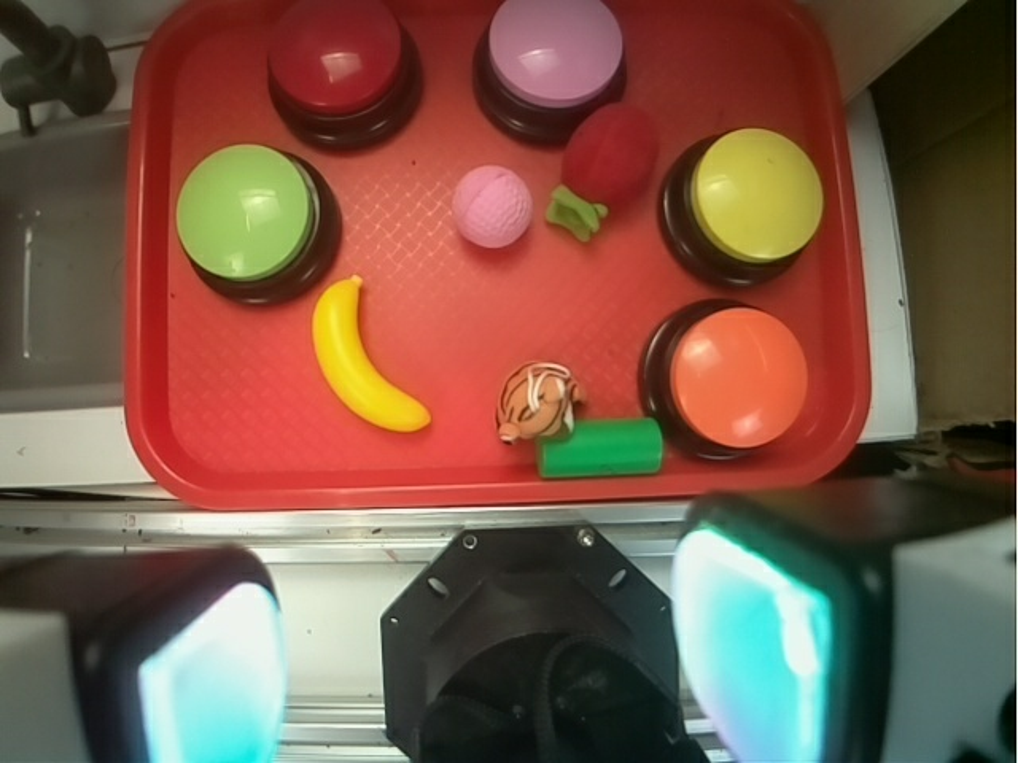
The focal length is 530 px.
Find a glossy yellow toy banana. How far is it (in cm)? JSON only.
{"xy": [363, 356], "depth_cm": 28.0}
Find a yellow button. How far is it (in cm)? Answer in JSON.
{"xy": [753, 201], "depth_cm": 26.9}
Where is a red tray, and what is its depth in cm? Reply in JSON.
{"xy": [237, 460], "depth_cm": 28.9}
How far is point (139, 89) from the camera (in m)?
0.29
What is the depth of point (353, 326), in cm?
27.9
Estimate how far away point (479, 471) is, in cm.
28.9
